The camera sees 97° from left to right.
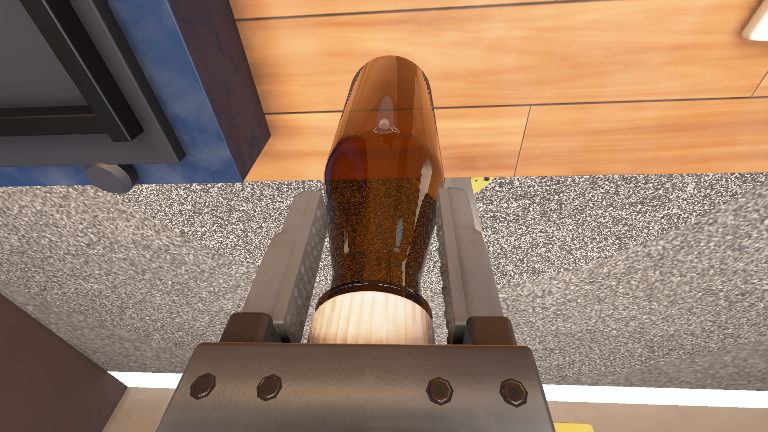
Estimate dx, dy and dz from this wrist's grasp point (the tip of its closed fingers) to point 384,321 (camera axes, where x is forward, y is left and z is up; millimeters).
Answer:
(-51, -1, -29)

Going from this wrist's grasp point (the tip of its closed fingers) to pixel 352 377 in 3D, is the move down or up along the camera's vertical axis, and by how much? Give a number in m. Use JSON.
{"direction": "down", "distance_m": 0.034}

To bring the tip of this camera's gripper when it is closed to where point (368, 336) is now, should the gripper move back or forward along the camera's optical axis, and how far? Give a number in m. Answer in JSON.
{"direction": "back", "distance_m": 0.054}

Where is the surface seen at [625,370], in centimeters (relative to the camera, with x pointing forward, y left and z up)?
(243.1, -172.7, -110.5)

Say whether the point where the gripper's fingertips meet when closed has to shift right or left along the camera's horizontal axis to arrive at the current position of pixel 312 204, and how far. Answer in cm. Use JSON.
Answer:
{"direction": "left", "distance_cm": 2.4}

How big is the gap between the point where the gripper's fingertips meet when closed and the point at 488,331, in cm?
6.5

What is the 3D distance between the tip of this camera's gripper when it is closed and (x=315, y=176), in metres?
0.354

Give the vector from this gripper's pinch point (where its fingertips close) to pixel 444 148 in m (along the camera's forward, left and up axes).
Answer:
(0.298, -0.077, 0.081)

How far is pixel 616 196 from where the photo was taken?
1418mm

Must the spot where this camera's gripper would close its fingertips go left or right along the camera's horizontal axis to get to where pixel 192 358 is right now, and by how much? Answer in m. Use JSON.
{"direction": "left", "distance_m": 0.038}

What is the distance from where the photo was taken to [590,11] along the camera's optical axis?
0.322m

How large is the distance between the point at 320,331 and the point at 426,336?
2.6cm

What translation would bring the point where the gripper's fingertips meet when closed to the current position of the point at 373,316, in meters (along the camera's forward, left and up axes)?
(-0.051, 0.001, -0.028)

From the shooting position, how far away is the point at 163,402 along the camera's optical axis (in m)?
3.036

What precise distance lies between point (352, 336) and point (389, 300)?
1.3 cm

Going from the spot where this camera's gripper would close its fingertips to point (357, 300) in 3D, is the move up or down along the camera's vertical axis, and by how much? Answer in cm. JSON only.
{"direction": "down", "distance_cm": 2.5}

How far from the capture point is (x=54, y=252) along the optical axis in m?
1.872

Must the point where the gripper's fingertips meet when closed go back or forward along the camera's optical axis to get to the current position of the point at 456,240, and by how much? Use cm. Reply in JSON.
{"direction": "back", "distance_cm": 2.8}

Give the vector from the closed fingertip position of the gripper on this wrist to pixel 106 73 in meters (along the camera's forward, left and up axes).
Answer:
(0.133, 0.214, 0.106)
